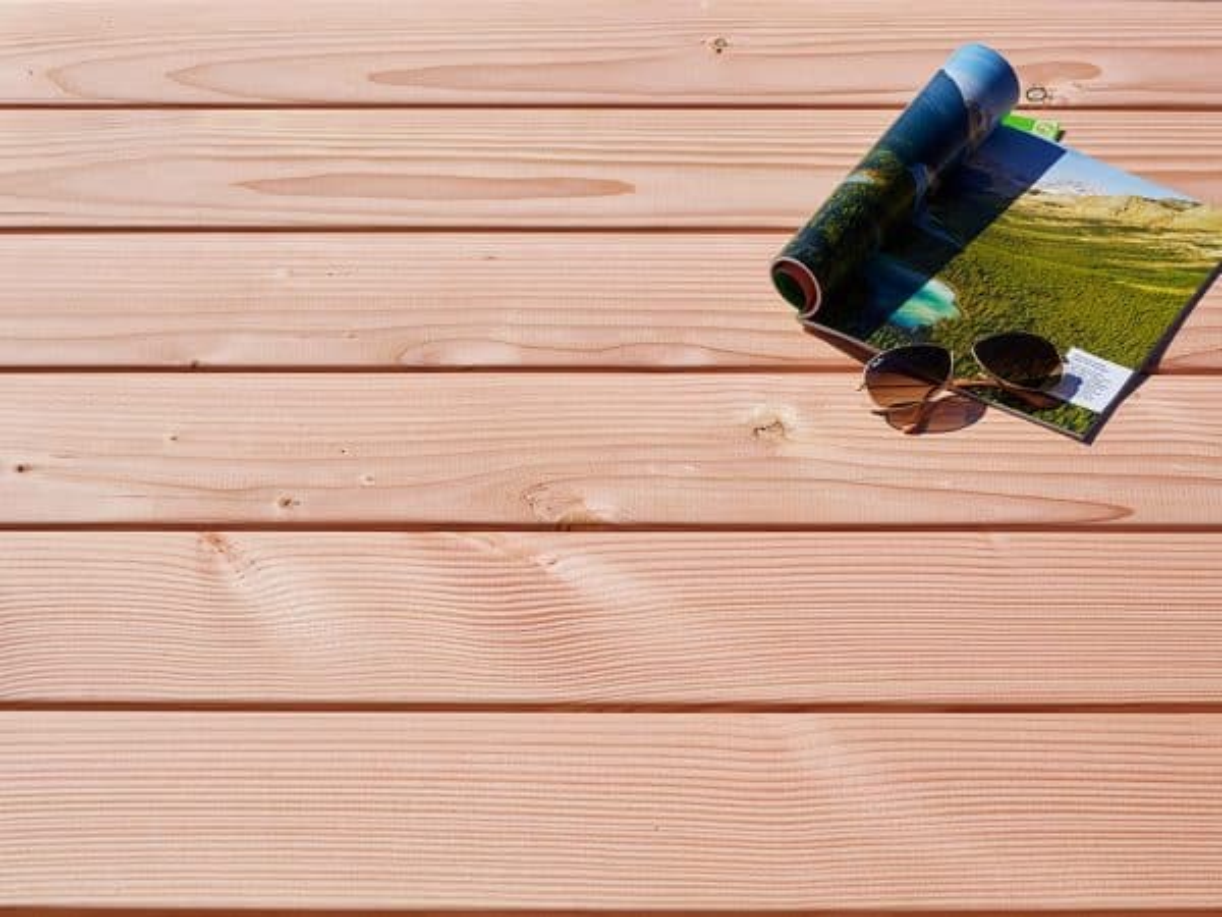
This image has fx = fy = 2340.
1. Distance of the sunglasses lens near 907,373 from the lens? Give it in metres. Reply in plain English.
It's roughly 1.54m from the lens.
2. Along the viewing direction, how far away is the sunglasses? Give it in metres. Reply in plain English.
The depth is 1.54m.
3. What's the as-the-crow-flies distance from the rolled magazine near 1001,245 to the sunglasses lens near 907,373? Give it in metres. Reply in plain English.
That's roughly 0.13m.
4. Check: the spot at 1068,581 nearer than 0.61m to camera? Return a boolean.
false
